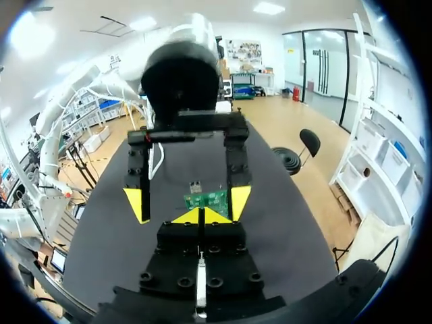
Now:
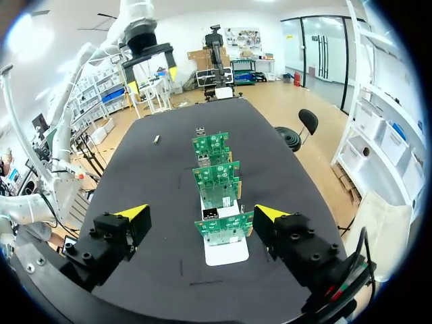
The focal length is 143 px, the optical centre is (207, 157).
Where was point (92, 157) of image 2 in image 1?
[84, 167]
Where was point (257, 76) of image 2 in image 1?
[256, 90]
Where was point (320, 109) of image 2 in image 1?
[319, 125]
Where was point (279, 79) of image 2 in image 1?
[278, 93]
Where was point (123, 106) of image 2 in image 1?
[119, 114]
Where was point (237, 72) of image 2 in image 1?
[237, 86]
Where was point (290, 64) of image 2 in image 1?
[290, 78]
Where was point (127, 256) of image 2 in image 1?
on the gripper
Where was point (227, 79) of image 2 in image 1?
[226, 93]
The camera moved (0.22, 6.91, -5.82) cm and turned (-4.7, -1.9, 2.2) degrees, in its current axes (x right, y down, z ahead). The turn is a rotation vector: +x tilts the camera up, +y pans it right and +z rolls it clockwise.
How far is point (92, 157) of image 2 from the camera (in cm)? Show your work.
Match in image 1: (84, 167)
Lens distortion: too large to triangulate
Depth ≈ 126.0 cm
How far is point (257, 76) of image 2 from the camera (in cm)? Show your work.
Match in image 1: (256, 90)
Lens distortion: too large to triangulate
Depth ≈ 324.8 cm
